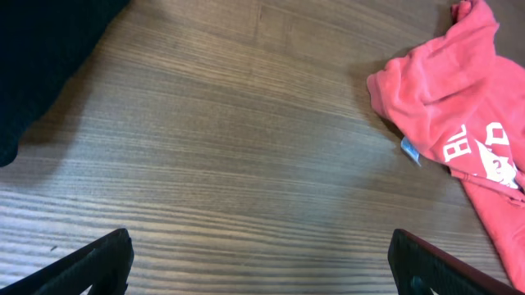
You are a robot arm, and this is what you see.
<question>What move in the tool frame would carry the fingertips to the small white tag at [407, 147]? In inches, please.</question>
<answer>It's 7 inches to the right, 3 inches down and 9 inches forward in the gripper's frame.</answer>
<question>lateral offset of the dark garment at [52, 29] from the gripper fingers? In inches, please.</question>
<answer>About 6 inches to the left, I think.</answer>
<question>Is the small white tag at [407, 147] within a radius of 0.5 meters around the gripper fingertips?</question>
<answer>yep</answer>
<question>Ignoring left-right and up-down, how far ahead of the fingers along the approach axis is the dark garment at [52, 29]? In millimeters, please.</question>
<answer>Approx. 126 millimeters.</answer>
